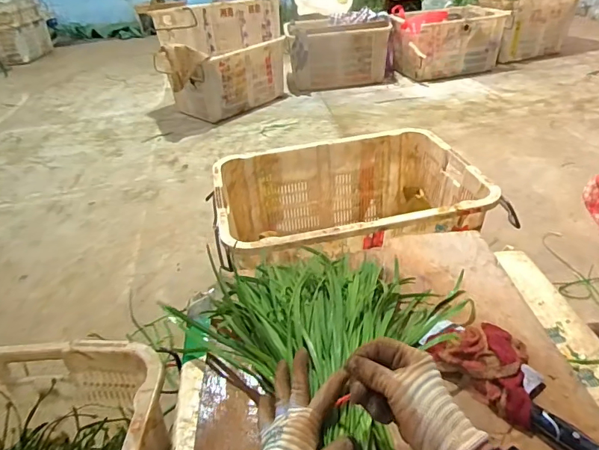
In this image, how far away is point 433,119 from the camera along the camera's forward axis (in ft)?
7.99

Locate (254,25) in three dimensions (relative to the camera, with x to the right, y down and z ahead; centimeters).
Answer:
(-26.7, -117.9, 256.3)

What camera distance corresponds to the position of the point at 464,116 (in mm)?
2510

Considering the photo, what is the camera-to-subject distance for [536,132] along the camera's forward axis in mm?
2299

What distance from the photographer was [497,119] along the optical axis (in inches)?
96.71

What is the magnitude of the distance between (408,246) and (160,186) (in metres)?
1.45

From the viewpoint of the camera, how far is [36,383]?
0.80 metres

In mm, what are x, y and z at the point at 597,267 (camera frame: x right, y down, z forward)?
(941, 135, 1370)

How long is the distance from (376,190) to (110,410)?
1.04 metres

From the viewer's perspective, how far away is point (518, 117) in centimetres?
249.0

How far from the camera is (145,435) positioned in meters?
0.63

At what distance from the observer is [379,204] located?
1.54 meters

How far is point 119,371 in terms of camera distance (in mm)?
768

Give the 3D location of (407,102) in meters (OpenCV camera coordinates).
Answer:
(0.685, -0.775, 2.755)

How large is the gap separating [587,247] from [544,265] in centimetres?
22.0

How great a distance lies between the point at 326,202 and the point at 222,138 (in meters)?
1.11

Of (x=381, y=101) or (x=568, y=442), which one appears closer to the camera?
(x=568, y=442)

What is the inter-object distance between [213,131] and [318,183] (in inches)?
50.33

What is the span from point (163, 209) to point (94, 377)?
43.58 inches

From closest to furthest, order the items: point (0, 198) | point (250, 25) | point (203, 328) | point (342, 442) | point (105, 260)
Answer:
1. point (342, 442)
2. point (203, 328)
3. point (105, 260)
4. point (0, 198)
5. point (250, 25)

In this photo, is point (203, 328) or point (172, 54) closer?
point (203, 328)

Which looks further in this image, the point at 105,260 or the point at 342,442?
the point at 105,260

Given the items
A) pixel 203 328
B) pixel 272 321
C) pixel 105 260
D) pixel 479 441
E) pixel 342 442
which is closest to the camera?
pixel 479 441
